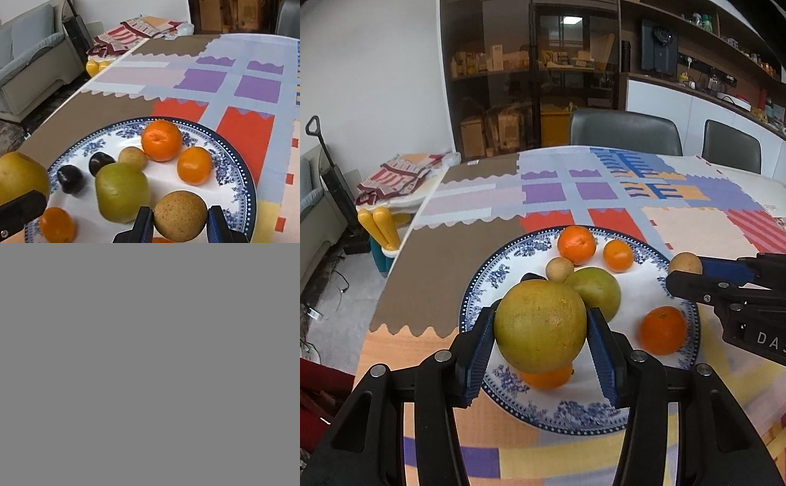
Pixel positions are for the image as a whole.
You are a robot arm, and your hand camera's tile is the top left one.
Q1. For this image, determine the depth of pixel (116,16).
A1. About 169.2cm

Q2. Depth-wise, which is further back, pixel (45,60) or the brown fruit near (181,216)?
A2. Pixel (45,60)

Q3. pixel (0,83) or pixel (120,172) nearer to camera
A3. Pixel (120,172)

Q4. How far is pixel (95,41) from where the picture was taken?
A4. About 138.4cm

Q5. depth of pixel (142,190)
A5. About 17.2cm

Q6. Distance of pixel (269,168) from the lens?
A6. About 19.6cm

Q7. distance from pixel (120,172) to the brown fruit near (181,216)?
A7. About 8.3cm

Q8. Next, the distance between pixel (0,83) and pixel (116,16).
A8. About 98.9cm

